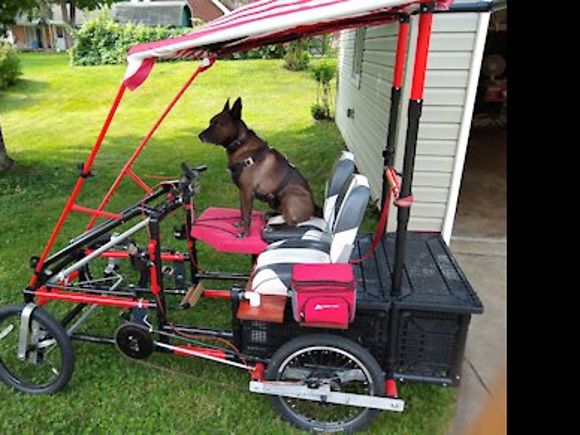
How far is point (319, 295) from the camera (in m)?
2.928
